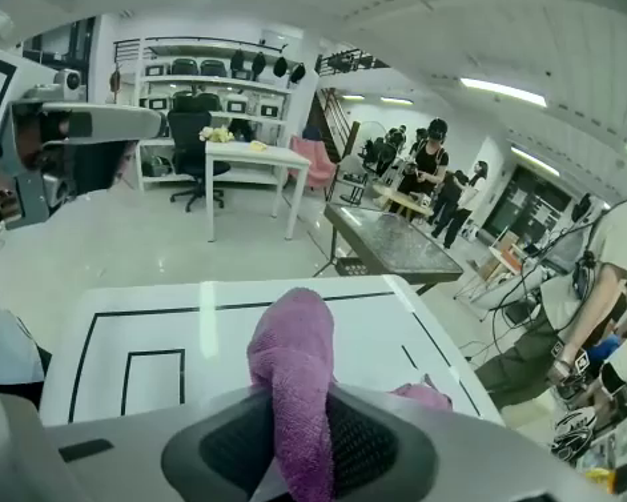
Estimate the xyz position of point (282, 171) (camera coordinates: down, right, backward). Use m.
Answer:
(-0.943, -0.349, -2.313)

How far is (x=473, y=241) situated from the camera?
4.634 m

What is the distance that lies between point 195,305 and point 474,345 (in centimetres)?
220.6

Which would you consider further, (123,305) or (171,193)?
(171,193)

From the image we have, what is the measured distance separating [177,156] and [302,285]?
223.6 centimetres

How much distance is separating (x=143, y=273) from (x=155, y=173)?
1.809 m

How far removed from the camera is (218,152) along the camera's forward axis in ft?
4.300

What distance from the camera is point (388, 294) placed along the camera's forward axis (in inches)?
14.50

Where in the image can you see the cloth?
(296, 380)

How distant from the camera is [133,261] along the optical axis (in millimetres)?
1259

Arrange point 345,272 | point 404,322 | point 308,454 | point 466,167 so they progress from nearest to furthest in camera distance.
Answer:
point 308,454 < point 404,322 < point 345,272 < point 466,167

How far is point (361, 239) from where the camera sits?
868mm

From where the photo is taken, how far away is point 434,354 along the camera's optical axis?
0.893ft

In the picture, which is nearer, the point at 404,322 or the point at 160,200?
the point at 404,322

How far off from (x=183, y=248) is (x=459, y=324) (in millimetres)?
2666

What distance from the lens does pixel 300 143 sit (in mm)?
3168

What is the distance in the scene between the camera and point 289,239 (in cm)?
206.6

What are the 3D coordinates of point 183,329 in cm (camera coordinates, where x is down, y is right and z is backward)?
(9.3, -16.3, -20.8)
